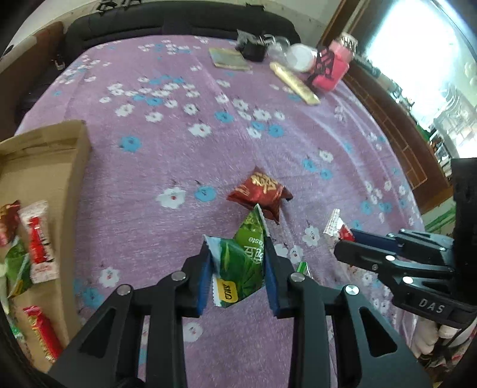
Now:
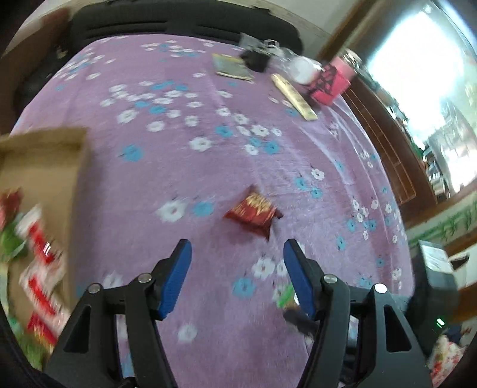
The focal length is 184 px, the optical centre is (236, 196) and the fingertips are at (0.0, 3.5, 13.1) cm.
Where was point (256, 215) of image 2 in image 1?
[262, 194]
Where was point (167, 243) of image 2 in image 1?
[169, 231]
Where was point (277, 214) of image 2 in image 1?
[285, 194]
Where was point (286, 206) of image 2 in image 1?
[295, 188]
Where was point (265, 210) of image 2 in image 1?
[271, 188]
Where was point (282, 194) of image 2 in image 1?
[290, 176]
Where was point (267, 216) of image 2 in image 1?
[274, 194]
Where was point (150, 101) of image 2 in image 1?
[147, 95]
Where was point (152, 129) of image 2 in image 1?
[150, 120]
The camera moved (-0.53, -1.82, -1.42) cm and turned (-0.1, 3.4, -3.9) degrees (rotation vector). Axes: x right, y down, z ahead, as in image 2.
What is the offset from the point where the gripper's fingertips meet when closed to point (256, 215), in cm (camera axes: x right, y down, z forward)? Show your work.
Match in image 1: (262, 194)
Lens distortion: small
Corrected for the turn = (262, 194) rotated by (0.1, -3.4, 3.9) degrees = (251, 195)
Shift in y = 195 - 215 = -20 px
Pixels from centre = 195 - 196 = -1 px
Depth = (focal length × move down - pixels from centre × move ahead) / shift = (184 × (-1.82) - (-1) × (-1.42)) / (-20) = (-334.88 - 1.42) / (-20) = -336.3 / (-20) = 16.8 cm
Right of the camera = (x - centre x) × depth / focal length = (256 - 236) × 16.8 / 184 = 1.8 cm
Down from the camera = (y - centre y) × depth / focal length = (215 - 196) × 16.8 / 184 = 1.7 cm
Offset = (right, down, depth) - fingertips = (1.8, 1.7, 16.8) - (0.0, 3.5, 13.1) = (1.8, -1.8, 3.7) cm
Would closing now pinch that exact spot? no
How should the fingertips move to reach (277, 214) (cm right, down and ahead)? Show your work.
Match in image 1: (285, 194)
Lens distortion: small
Corrected for the turn = (285, 194) rotated by (0.1, -3.4, 3.9) degrees = (274, 197)
Shift in y = 197 - 214 = -17 px
Pixels from centre = 197 - 196 = 1 px
Depth = (focal length × move down - pixels from centre × move ahead) / shift = (184 × (-1.82) - 1 × (-1.42)) / (-17) = (-334.88 - (-1.42)) / (-17) = -333.46 / (-17) = 19.6 cm
Right of the camera = (x - centre x) × depth / focal length = (277 - 236) × 19.6 / 184 = 4.4 cm
Down from the camera = (y - centre y) × depth / focal length = (214 - 196) × 19.6 / 184 = 1.9 cm
Offset = (right, down, depth) - fingertips = (4.4, 1.9, 19.6) - (0.0, 3.5, 13.1) = (4.4, -1.6, 6.5) cm
Would closing now pinch that exact spot? no
